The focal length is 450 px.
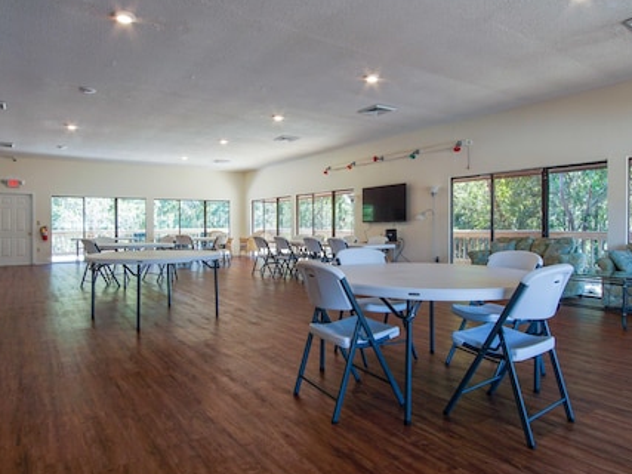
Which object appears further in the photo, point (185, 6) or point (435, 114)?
point (435, 114)

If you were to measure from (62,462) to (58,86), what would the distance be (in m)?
5.20

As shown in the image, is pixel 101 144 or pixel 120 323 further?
pixel 101 144

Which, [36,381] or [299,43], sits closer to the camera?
[36,381]

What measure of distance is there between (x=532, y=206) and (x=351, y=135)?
368 cm

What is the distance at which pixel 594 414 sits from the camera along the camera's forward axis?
7.99 feet

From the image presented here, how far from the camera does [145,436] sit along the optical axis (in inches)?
84.8

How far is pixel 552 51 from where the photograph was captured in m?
4.66

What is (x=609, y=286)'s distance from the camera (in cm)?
544

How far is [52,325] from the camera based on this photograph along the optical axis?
4498mm

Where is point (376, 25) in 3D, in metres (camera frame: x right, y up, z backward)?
(0.54, 1.88, -3.99)

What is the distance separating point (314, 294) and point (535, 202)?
5697mm

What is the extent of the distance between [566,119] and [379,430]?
5.94 m

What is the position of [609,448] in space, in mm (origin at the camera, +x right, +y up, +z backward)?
(1344, -969, -2067)

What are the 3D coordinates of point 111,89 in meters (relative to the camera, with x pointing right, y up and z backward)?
(-2.67, 1.92, -5.77)

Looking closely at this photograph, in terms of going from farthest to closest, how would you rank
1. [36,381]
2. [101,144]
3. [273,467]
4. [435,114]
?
[101,144] > [435,114] > [36,381] > [273,467]

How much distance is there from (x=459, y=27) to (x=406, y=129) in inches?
178

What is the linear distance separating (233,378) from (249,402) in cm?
42

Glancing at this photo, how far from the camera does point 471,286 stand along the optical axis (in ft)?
7.45

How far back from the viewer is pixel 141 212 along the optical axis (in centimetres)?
1315

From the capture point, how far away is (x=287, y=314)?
5.00 meters

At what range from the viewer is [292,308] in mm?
5344

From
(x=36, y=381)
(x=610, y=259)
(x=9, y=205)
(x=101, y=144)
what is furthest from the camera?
(x=9, y=205)
